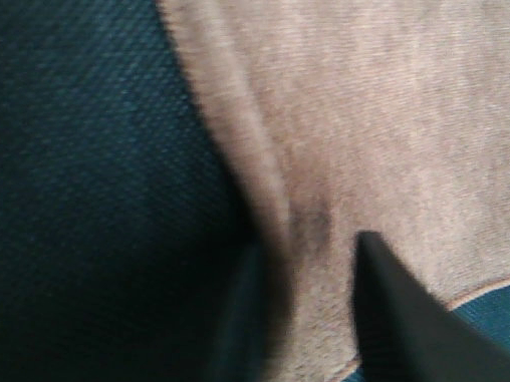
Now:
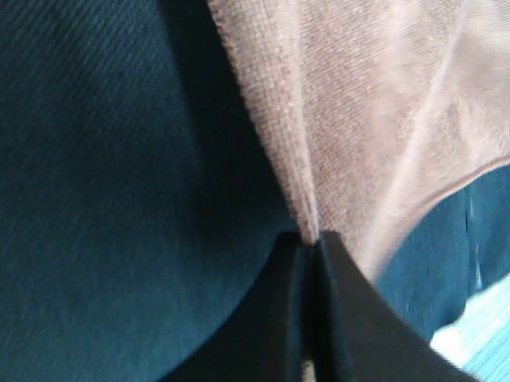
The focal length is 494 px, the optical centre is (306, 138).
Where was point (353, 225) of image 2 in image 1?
hidden
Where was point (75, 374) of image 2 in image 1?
out of view
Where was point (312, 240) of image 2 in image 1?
on the gripper
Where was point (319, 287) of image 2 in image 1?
on the gripper
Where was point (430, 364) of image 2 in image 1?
on the gripper
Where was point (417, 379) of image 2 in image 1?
on the gripper
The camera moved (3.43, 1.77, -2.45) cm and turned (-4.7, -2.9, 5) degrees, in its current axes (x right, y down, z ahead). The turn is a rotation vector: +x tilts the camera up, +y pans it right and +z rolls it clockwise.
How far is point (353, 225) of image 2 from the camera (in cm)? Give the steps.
Match in image 1: hidden, so can't triangulate
Depth ~ 18.6 cm
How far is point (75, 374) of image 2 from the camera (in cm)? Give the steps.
Match in image 1: out of view, so can't triangulate
Depth ~ 13.2 cm
